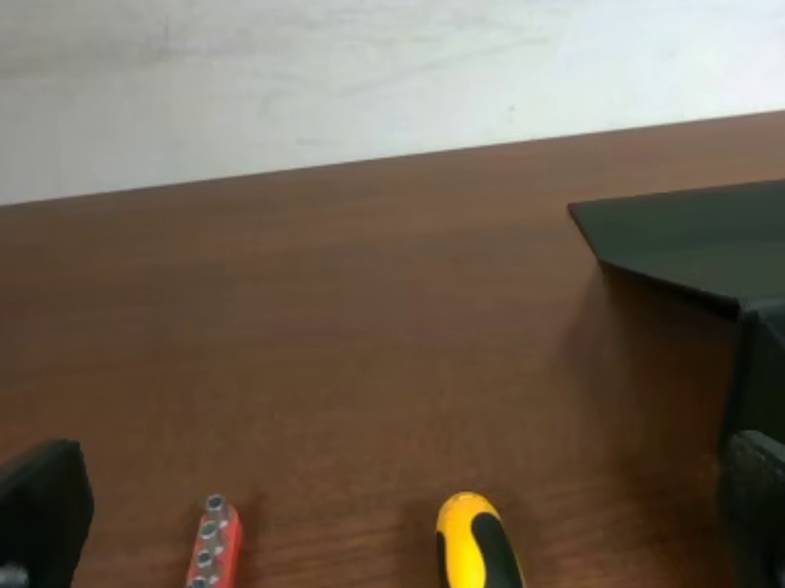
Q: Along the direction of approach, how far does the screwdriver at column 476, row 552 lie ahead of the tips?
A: About 94 millimetres along the axis.
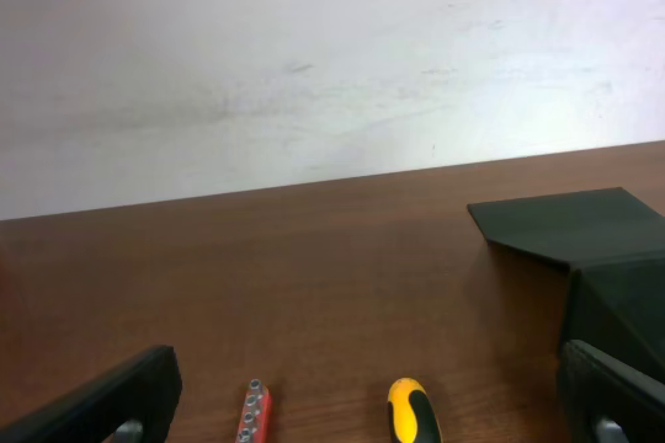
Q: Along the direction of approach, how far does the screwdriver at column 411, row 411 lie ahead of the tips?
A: About 95 millimetres along the axis.
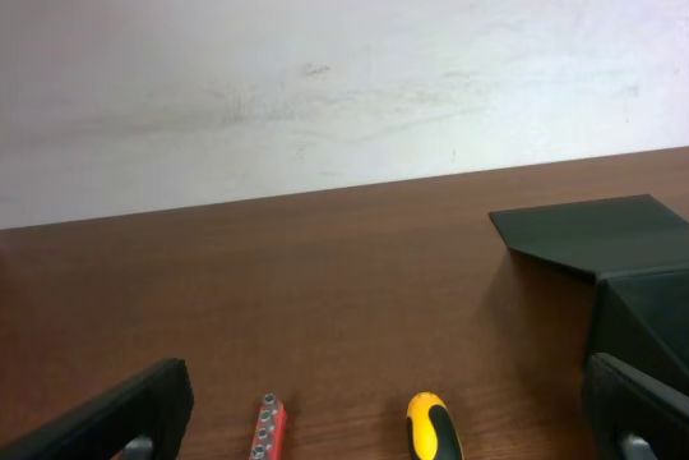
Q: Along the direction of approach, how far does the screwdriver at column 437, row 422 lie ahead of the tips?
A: About 98 millimetres along the axis.
